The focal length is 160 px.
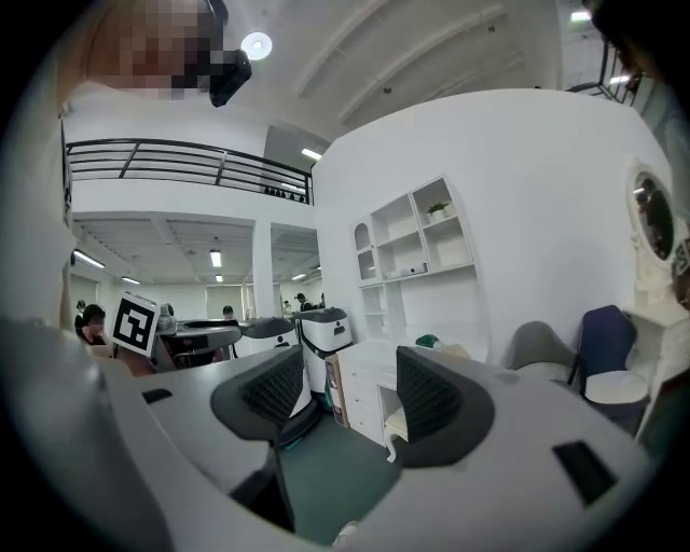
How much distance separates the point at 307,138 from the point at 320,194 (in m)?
2.269

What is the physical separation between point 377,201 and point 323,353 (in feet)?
5.554

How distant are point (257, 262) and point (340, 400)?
1868 mm

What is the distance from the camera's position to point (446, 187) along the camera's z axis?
0.943 metres

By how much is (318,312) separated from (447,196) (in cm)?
161.1

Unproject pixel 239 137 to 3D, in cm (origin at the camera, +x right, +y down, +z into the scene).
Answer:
(-208.4, -258.5, 232.8)

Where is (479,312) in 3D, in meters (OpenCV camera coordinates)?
(0.962, 0.312, 0.965)

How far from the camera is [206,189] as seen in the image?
1645mm

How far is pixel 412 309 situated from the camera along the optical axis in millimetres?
1392

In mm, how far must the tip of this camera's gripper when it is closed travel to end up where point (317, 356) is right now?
1652

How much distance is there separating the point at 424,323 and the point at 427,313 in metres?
0.104

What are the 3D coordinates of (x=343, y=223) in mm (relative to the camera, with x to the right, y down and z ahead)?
(-37, -608, 2132)

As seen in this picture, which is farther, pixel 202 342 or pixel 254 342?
pixel 254 342

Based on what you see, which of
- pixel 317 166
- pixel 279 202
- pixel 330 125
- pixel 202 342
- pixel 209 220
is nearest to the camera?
pixel 202 342

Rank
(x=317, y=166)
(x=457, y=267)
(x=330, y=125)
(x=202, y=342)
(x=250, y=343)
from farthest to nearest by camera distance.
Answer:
(x=330, y=125) > (x=317, y=166) > (x=250, y=343) > (x=457, y=267) > (x=202, y=342)

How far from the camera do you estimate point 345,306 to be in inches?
81.50

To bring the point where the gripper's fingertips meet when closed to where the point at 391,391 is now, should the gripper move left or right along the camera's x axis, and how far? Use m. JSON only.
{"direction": "right", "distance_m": 0.321}

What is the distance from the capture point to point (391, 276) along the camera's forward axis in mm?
1285

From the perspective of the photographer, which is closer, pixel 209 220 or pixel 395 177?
pixel 395 177

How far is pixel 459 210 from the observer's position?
88.3 cm

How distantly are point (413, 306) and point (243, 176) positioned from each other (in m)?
3.129

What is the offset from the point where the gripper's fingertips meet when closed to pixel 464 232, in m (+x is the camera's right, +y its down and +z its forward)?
(0.741, -0.282, 0.766)

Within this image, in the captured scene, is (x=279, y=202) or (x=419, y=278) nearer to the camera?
(x=419, y=278)

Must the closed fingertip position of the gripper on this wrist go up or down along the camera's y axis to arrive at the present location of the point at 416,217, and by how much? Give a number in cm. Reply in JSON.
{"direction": "up", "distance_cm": 43.6}

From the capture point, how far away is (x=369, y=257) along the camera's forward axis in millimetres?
1509

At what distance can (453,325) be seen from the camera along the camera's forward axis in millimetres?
1106

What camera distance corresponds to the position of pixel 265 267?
2074 millimetres
